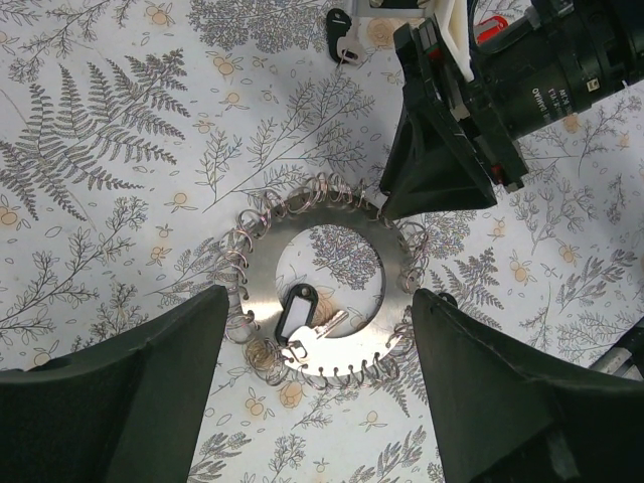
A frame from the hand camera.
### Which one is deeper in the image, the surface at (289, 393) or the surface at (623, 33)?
the surface at (289, 393)

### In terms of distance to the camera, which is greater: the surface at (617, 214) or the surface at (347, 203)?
the surface at (617, 214)

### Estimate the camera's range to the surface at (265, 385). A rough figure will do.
0.28 metres

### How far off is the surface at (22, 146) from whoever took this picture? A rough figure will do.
0.26 metres

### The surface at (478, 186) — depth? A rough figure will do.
0.24 metres

